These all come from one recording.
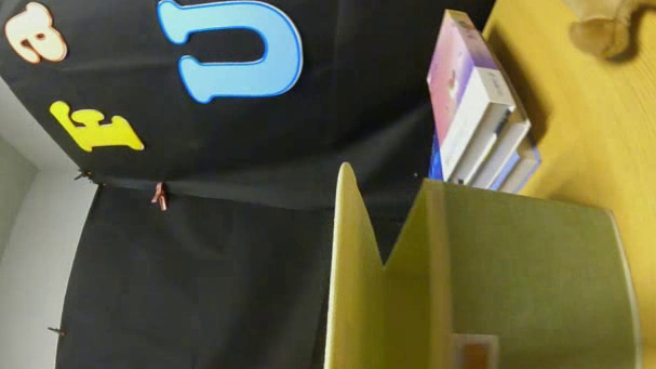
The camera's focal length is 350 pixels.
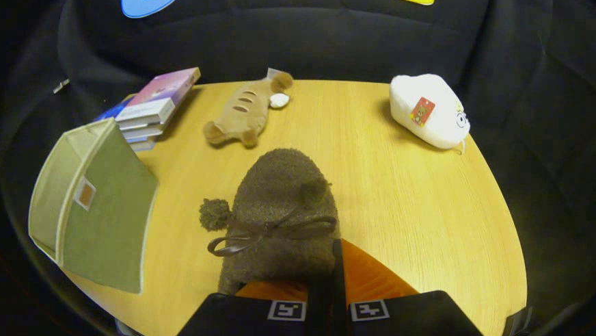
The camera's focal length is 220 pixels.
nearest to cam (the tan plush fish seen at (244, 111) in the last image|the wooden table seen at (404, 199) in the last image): wooden table
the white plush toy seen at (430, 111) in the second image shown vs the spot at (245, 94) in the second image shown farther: spot at (245, 94) in the second image shown
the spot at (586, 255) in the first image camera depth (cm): 20
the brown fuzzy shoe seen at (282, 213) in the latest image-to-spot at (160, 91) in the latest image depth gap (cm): 33
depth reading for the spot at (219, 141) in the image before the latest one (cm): 105
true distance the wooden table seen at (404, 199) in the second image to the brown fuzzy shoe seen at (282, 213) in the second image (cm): 26
